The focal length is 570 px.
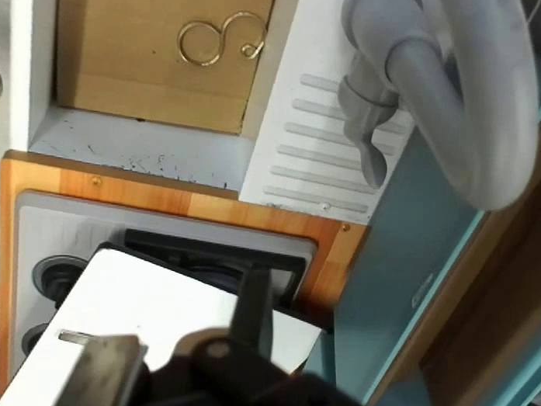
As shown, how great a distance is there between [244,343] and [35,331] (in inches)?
17.08

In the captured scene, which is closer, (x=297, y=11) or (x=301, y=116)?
(x=297, y=11)

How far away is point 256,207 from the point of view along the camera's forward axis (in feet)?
1.55

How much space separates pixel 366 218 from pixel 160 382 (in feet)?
1.27

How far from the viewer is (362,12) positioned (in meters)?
0.34

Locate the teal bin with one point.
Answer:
[414,257]

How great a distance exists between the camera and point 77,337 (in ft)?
1.54

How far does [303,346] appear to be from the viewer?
1.692ft

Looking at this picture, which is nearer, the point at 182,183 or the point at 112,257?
the point at 112,257

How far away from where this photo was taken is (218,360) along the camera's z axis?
0.11 m

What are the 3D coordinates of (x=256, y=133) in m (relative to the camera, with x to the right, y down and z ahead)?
(-0.010, -0.053, 0.443)

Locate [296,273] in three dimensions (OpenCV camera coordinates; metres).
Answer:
(0.024, 0.063, 0.506)

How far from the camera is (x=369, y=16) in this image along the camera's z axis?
1.105ft

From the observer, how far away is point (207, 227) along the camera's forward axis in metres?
0.47

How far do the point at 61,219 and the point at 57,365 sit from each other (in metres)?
0.13

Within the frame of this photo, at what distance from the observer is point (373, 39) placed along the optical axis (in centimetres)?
32.2

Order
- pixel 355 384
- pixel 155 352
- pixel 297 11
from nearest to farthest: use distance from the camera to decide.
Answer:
pixel 297 11, pixel 355 384, pixel 155 352

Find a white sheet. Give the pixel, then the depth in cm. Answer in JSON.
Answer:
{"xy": [149, 313], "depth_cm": 46.3}

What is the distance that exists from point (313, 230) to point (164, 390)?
0.39 metres
